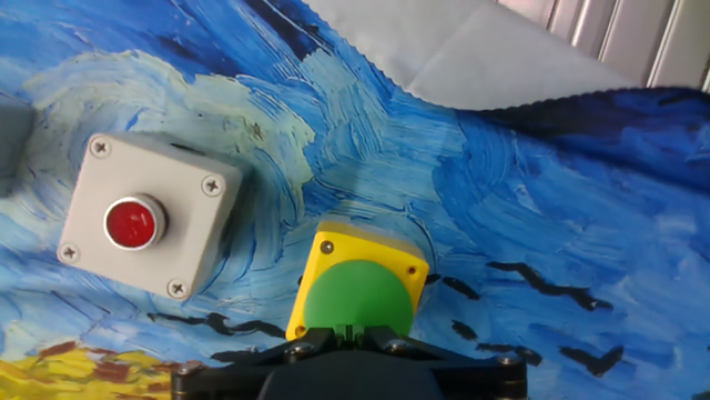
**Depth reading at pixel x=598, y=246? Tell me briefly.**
Depth: 35.6 cm.

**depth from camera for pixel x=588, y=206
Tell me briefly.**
Pixel x=588, y=206 sits about 35.1 cm away.

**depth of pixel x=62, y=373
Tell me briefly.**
About 35.6 cm.

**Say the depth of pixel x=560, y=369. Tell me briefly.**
Maybe 36.8 cm.

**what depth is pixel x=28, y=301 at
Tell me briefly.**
The camera is 34.7 cm from pixel x=28, y=301.

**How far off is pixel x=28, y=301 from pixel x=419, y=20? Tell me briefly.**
Somewhere around 32.6 cm.

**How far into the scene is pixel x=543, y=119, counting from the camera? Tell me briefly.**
About 32.4 cm.

